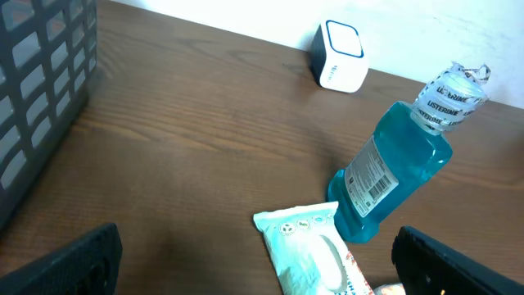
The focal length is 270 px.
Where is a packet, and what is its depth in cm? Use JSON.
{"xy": [317, 270], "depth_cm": 20.4}
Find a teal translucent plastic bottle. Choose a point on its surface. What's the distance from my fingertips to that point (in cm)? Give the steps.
Where the fingertips would meet: pixel (261, 242), depth ≈ 9.5 cm
Teal translucent plastic bottle: pixel (406, 152), depth ≈ 20.9 cm
Forward = object depth − fingertip depth = 20.9 − 9.5 = 11.4 cm
Right of the fingertips ≈ 11.3 cm
Down from the fingertips ≈ -3.1 cm
Total distance = √(forward² + right² + down²) = √(11.4² + 11.3² + (-3.1)²) = 16.3 cm
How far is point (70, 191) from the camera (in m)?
0.223
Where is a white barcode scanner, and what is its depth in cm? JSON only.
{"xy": [339, 58], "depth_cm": 45.6}
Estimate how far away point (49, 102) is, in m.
0.196
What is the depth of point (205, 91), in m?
0.377
